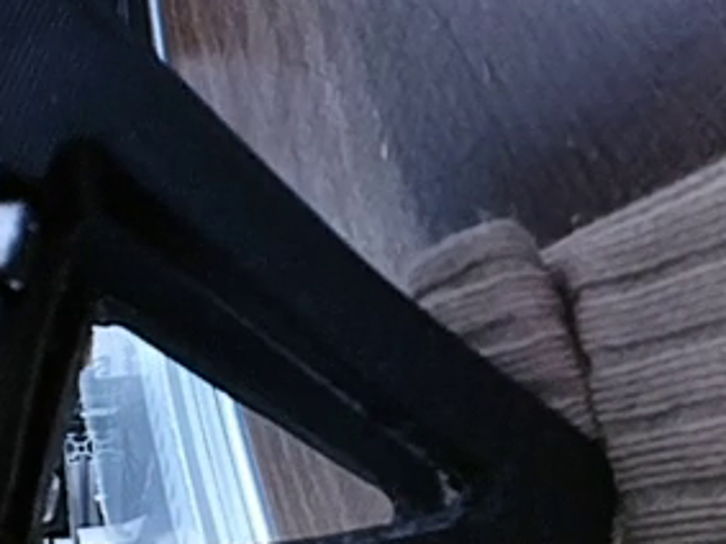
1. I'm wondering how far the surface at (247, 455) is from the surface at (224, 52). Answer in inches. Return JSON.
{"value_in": 4.5}
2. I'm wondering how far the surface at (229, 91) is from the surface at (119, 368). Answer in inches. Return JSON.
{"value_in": 11.3}
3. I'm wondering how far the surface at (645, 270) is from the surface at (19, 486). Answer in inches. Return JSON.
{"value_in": 2.5}
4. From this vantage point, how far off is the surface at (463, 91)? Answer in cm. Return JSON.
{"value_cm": 11.9}
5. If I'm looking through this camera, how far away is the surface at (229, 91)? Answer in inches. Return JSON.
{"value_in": 9.5}
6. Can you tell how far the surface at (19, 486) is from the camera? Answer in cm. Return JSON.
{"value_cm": 6.7}
